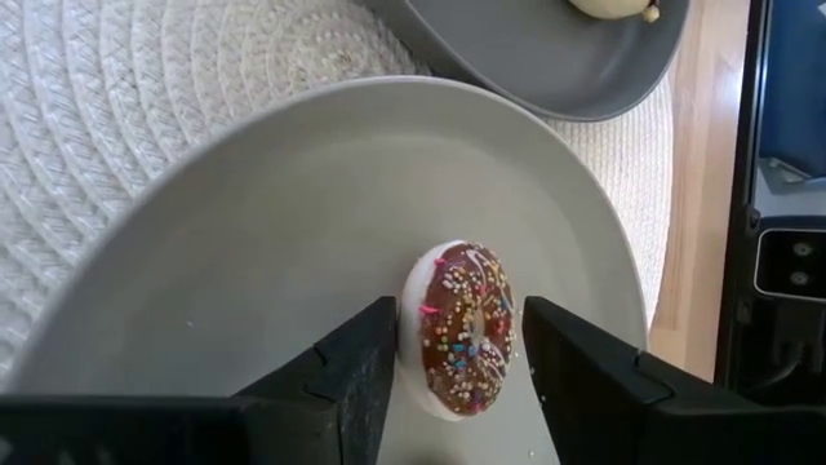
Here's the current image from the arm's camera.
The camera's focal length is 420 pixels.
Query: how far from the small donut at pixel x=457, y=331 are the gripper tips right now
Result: 0.7 cm.
